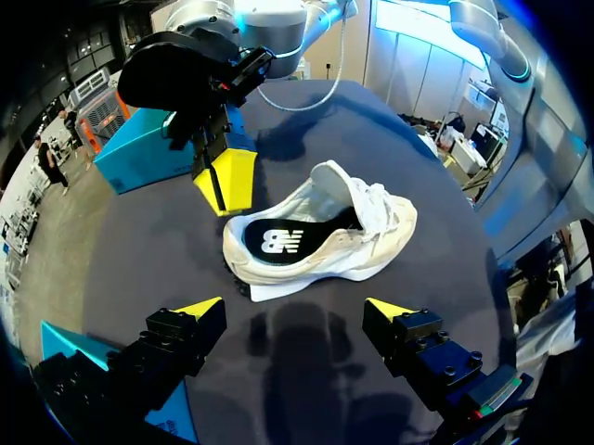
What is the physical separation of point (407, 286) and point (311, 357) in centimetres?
17.7

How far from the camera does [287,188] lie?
368mm

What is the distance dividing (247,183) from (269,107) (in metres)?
0.61

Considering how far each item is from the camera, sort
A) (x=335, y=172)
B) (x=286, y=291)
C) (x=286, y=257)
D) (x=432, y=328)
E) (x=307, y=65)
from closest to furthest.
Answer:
(x=432, y=328) < (x=335, y=172) < (x=286, y=257) < (x=286, y=291) < (x=307, y=65)

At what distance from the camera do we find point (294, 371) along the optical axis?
205 mm

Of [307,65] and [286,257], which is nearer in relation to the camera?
[286,257]

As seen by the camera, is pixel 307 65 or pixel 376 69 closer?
pixel 307 65

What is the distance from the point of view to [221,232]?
1.052 ft

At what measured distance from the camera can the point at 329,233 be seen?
0.25 meters

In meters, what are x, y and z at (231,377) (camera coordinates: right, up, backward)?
(-0.086, -0.204, -0.198)

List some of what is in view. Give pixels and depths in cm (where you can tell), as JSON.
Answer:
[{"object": "white tongue", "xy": [334, 181], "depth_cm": 19.6}, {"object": "sneaker", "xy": [325, 233]}, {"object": "dark insole", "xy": [279, 243], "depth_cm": 22.5}]

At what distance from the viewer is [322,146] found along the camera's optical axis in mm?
444

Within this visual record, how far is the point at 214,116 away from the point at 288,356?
273 mm

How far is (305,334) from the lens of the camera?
233mm

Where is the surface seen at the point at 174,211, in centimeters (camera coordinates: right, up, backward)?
(-24.8, 3.2, -35.0)

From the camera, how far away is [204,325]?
2.93 inches

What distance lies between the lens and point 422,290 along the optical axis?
253 millimetres

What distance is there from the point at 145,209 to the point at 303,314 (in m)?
0.41
